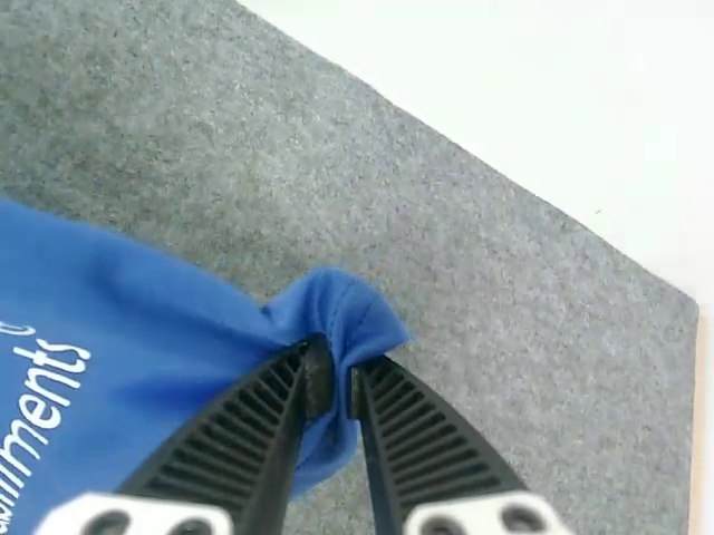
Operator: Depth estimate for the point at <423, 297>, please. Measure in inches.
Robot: The camera is 13.8 in from the point at <423, 297>.
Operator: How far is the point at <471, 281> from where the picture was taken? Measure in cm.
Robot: The camera is 37.4 cm from the point at <471, 281>.
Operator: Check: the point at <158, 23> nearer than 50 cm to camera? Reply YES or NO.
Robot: YES.
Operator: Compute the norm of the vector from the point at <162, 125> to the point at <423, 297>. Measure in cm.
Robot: Estimated: 19.7 cm.
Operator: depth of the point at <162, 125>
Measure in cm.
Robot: The depth is 29.1 cm.
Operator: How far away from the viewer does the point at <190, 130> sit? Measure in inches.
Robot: Its depth is about 11.7 in.
